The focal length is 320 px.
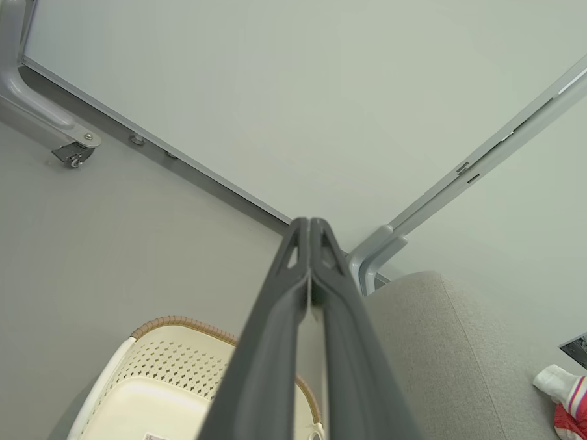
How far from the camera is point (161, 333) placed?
1.414 ft

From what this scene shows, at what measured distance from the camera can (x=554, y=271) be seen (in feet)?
3.31

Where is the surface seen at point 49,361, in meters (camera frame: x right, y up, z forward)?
(-0.344, -0.200, 0.447)

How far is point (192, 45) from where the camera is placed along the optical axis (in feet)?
2.10

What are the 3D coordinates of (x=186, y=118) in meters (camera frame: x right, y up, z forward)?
(-0.246, 0.236, 0.736)

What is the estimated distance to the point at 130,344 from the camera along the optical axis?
364 millimetres

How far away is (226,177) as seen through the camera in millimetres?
829

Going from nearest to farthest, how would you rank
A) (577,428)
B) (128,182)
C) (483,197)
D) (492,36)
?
(577,428) < (492,36) < (128,182) < (483,197)

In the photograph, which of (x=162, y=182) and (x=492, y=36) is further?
(x=162, y=182)

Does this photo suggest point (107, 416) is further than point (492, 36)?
No

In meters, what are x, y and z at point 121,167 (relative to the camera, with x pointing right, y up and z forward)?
(-0.403, 0.124, 0.749)

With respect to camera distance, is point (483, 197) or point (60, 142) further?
point (483, 197)

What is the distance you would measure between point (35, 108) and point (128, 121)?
0.19 metres

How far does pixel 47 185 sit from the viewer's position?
0.61m

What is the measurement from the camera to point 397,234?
3.048 feet

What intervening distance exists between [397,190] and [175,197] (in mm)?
572

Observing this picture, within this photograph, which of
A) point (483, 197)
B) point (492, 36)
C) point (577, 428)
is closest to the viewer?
point (577, 428)

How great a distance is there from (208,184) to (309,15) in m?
0.51

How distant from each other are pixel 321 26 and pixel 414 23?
7.15 inches

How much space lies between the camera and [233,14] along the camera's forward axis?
603 millimetres

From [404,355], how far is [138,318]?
1.553 ft

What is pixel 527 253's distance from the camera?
96.4 cm

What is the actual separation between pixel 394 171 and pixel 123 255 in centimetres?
64.6
